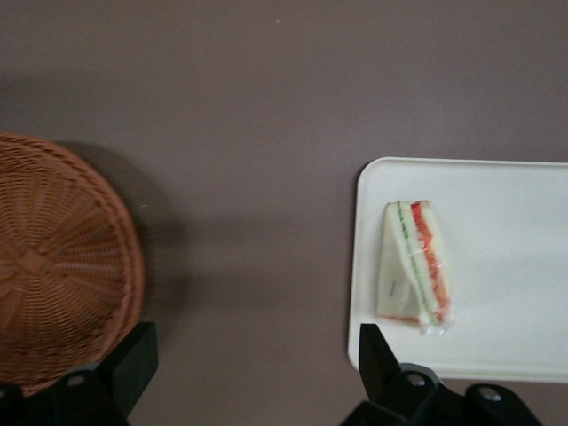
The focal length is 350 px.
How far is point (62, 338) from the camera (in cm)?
41.6
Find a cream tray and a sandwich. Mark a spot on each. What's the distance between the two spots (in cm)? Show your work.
Cream tray: at (497, 222), depth: about 40.9 cm
Sandwich: at (414, 264), depth: about 39.3 cm
Gap in the image plane: about 11.7 cm
Depth gap = 40.9 - 39.3 = 1.6 cm
Straight-line distance = sqrt(gap in the image plane^2 + depth gap^2) = sqrt(11.7^2 + 1.6^2) = 11.8 cm
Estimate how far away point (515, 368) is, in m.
0.429
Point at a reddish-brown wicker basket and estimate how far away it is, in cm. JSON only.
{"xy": [54, 256], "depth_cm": 41.3}
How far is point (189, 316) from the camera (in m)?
0.430
